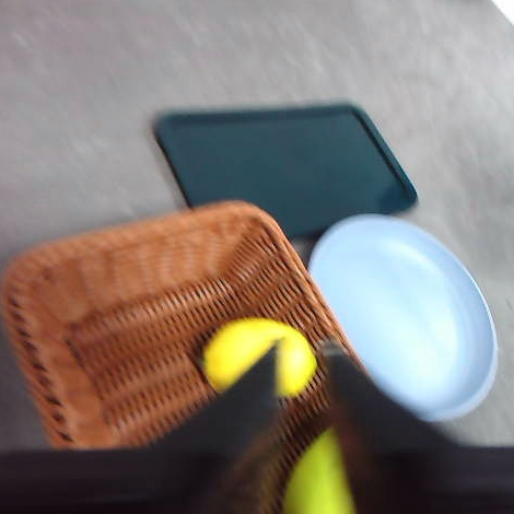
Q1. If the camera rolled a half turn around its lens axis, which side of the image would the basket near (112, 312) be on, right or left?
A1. right

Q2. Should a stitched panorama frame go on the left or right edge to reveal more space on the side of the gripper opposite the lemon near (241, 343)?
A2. right

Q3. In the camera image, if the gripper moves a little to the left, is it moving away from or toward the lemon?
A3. toward

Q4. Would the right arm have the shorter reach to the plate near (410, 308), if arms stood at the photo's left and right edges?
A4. yes

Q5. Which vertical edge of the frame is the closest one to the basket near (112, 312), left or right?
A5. left

